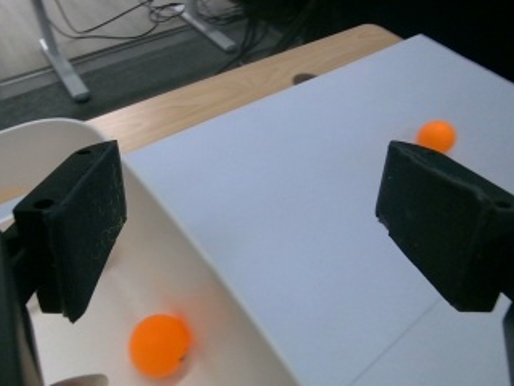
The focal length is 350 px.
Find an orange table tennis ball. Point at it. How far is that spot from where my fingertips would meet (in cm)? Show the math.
Where the fingertips would meet: at (244, 178), depth ~ 10.8 cm
Orange table tennis ball: at (159, 338), depth ~ 24.1 cm
Ahead = object depth - fingertip depth = 24.1 - 10.8 = 13.3 cm
Right of the fingertips ~ -5.3 cm
Down from the fingertips ~ 10.5 cm
Straight-line distance = sqrt(ahead**2 + right**2 + down**2) = sqrt(13.3**2 + (-5.3)**2 + 10.5**2) = 17.8 cm
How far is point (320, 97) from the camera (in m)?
0.473
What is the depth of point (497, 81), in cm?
53.4
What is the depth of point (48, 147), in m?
0.206
